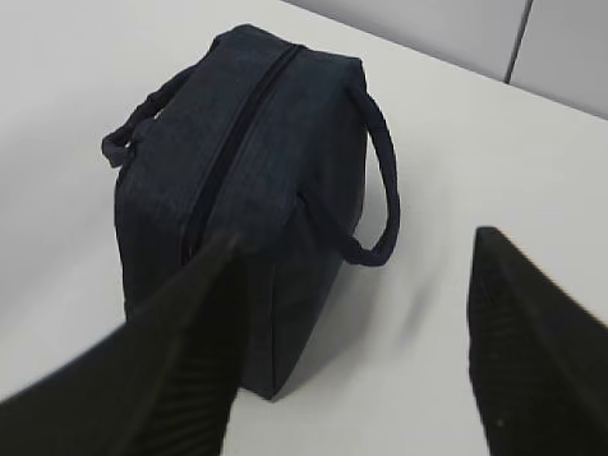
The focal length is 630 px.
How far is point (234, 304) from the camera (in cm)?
10.4
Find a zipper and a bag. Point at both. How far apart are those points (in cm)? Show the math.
Zipper: pixel (198, 220), depth ≈ 36.5 cm
Bag: pixel (247, 147), depth ≈ 38.5 cm
Gap across the image ≈ 4.9 cm
Depth gap = 38.5 − 36.5 = 2.0 cm
Total distance = √(gap across the image² + depth gap²) = √(4.9² + 2.0²) = 5.3 cm
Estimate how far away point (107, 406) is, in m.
0.066
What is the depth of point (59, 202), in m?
0.594
